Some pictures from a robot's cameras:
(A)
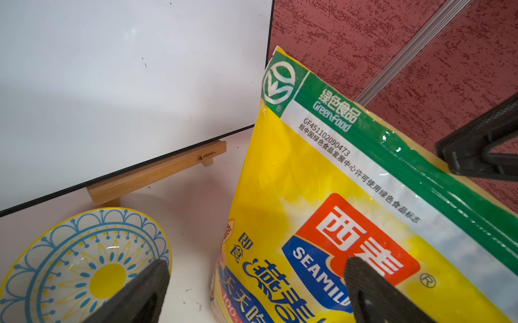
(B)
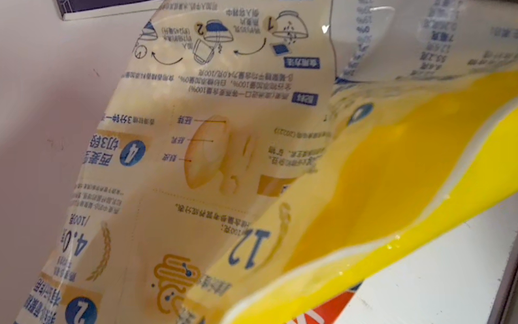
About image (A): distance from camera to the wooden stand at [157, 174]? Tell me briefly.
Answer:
The camera is 249 mm from the wooden stand at [157, 174].
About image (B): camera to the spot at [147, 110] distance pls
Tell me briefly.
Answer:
Roughly 176 mm.
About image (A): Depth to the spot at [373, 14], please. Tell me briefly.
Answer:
That's 488 mm.
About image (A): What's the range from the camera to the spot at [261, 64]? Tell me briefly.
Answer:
Approximately 347 mm.
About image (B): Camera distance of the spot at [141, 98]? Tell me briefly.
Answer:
Estimated at 180 mm.
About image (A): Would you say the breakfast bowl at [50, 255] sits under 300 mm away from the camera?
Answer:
yes
